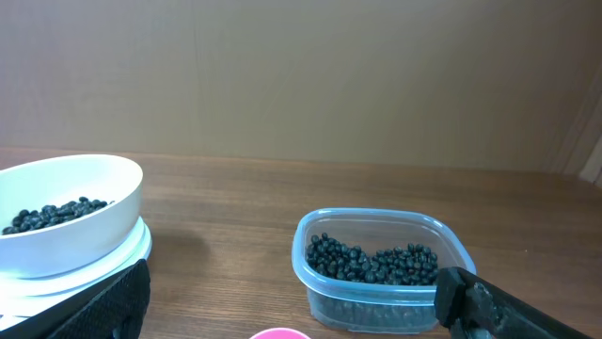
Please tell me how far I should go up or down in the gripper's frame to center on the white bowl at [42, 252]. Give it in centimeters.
down 9.8

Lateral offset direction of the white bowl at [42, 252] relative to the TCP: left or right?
left

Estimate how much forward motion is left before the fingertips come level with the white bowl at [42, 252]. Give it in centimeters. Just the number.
12.8

